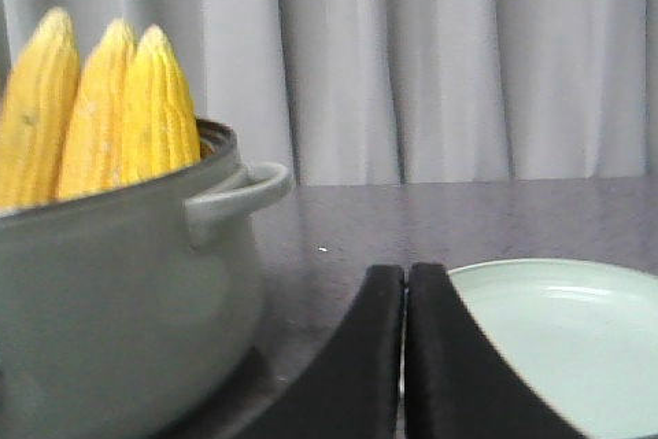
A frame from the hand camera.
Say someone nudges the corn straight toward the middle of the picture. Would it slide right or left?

right

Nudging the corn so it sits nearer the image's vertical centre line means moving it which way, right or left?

right

